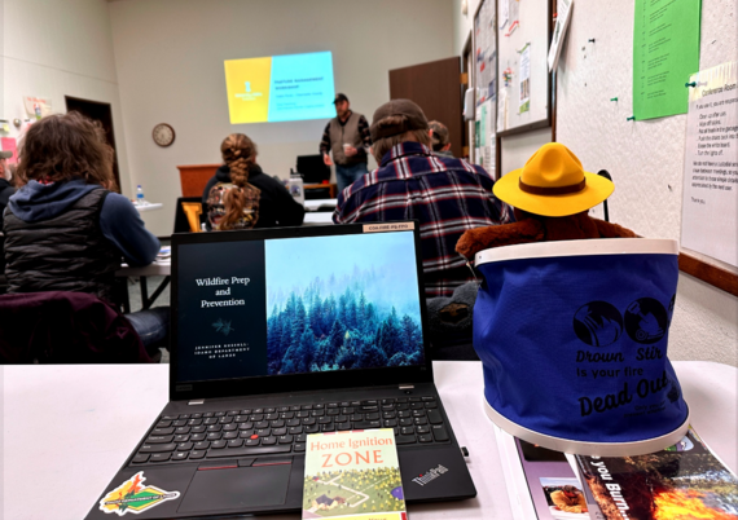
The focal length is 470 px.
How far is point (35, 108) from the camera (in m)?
5.004
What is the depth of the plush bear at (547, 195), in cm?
61.4
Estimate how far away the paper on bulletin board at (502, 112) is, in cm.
238.9
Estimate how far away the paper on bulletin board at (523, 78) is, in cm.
184.9
